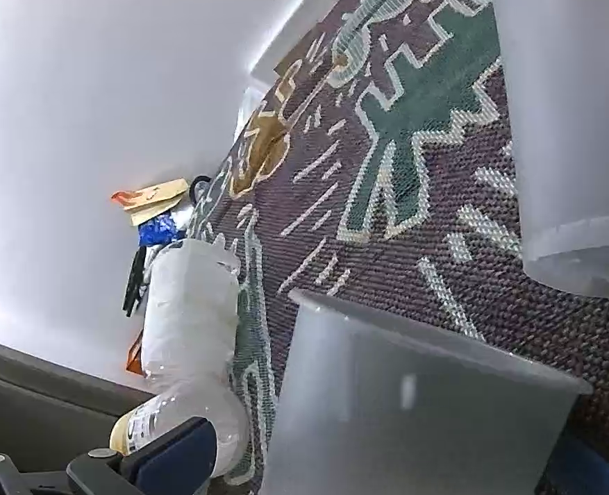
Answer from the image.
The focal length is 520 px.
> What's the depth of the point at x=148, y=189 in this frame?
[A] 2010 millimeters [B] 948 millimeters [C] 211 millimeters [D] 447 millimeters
A
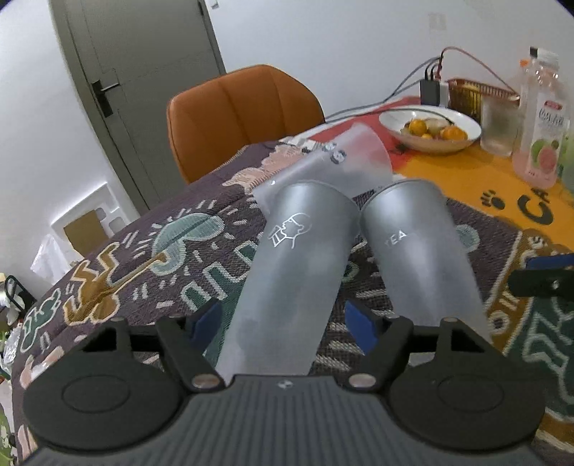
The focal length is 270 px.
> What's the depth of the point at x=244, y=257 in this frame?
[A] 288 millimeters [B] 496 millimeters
A
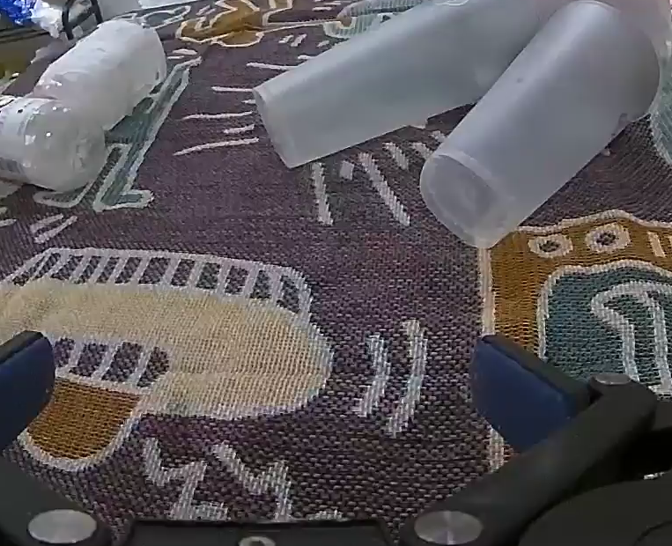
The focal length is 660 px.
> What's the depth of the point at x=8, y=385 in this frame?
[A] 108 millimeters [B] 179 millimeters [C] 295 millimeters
A
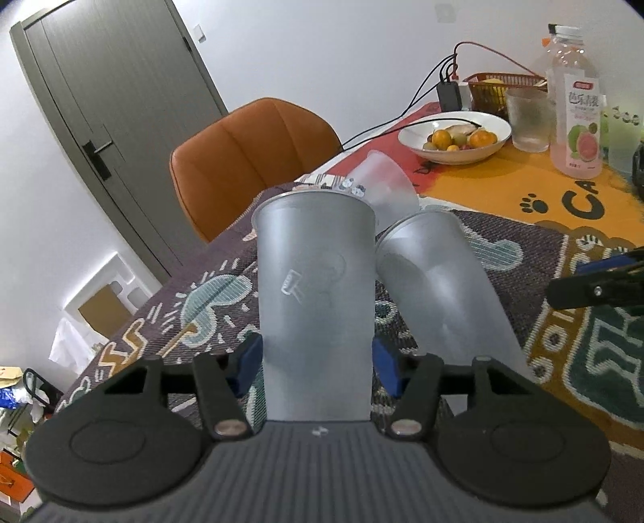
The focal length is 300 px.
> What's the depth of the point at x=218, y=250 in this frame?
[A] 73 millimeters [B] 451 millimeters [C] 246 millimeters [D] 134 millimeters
B
